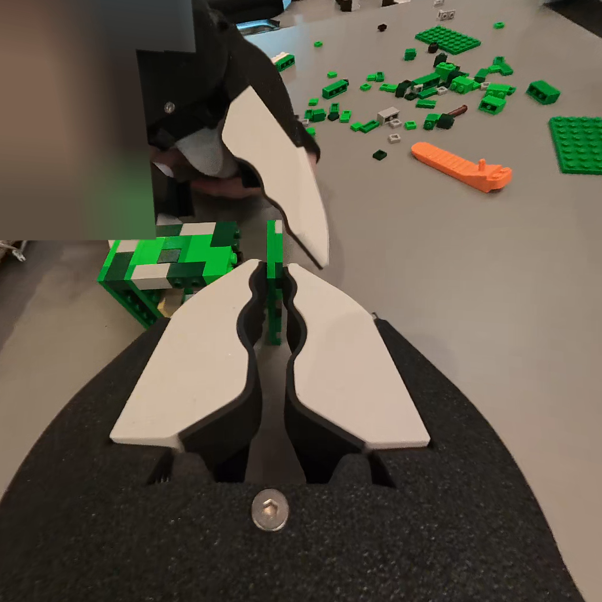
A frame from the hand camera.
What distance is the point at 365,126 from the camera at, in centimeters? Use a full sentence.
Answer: The estimated depth of the point at 365,126 from the camera is 28.0 cm.
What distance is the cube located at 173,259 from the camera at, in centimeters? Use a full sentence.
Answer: The estimated depth of the cube located at 173,259 from the camera is 13.2 cm.
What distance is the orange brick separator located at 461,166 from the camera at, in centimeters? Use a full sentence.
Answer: The estimated depth of the orange brick separator located at 461,166 from the camera is 23.6 cm.
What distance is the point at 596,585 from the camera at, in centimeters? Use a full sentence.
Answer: The estimated depth of the point at 596,585 from the camera is 12.3 cm.
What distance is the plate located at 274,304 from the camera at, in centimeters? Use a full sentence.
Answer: The estimated depth of the plate located at 274,304 from the camera is 14.2 cm.
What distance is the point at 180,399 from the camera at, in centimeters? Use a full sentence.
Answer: The estimated depth of the point at 180,399 from the camera is 6.9 cm.
